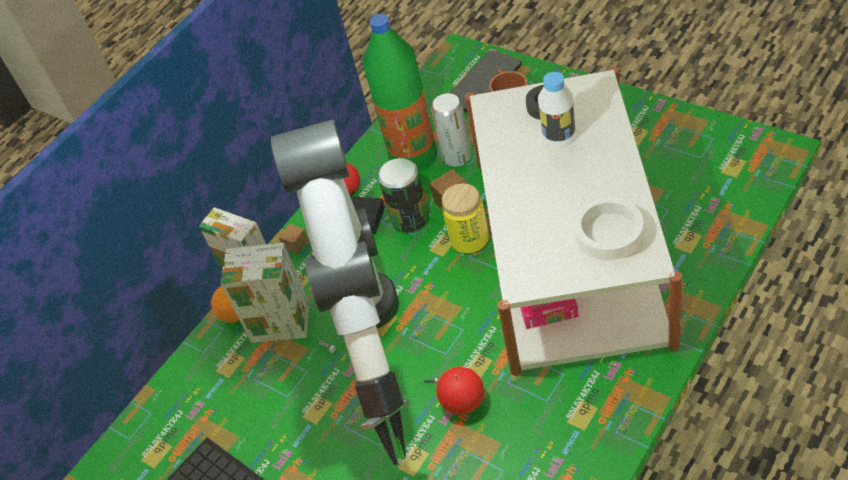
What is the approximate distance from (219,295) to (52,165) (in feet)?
1.21

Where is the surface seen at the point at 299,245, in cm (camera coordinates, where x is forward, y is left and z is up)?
(179.7, 21.2, -0.9)

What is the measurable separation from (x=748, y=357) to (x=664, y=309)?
93.5 centimetres

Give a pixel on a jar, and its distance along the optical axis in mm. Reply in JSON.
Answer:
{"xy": [464, 218], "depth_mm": 1672}

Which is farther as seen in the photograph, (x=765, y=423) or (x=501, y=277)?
(x=765, y=423)

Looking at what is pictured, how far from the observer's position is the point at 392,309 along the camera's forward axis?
1.67m

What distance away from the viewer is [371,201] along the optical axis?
71.73 inches

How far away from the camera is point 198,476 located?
5.056ft

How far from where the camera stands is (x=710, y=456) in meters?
2.29

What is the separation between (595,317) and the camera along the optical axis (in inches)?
63.21

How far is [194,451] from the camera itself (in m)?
1.57

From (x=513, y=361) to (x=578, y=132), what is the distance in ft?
1.22

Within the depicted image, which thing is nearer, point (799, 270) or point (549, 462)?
point (549, 462)

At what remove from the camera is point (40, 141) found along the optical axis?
10.984 ft

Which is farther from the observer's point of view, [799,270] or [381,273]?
[799,270]

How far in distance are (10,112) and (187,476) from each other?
7.322 feet

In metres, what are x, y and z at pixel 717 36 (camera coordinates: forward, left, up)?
(3.130, -0.871, 0.604)

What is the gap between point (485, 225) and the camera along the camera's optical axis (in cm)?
172.0
